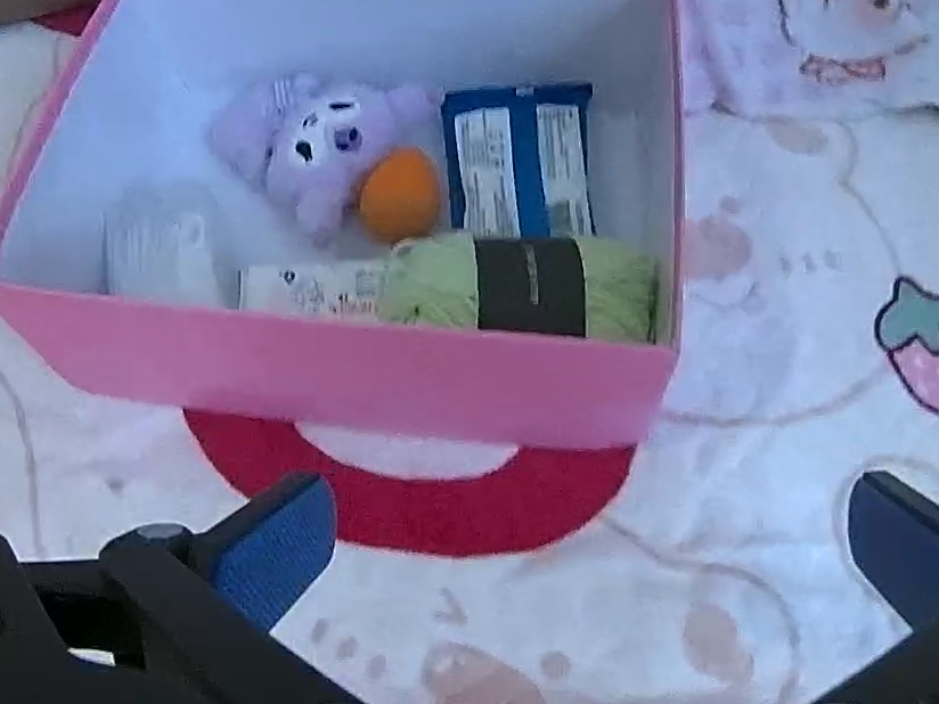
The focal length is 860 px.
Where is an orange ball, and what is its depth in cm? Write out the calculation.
Location: (400, 193)
Opposite edges: (353, 208), (445, 181)
Size in pixels = sqrt((445 - 353)^2 + (208 - 181)^2) = 96 px
True size: about 4.8 cm
Distance from the camera = focal length * true size / size in pixels = 860 * 4.8 / 96 = 43.0 cm
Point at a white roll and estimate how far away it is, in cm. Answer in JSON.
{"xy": [158, 247], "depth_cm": 38.9}
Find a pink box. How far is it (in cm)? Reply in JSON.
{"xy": [369, 373], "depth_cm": 32.0}
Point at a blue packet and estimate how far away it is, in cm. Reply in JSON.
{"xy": [523, 156], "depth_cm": 43.4}
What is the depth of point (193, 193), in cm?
42.2
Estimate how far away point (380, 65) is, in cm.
44.6
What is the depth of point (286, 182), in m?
0.409
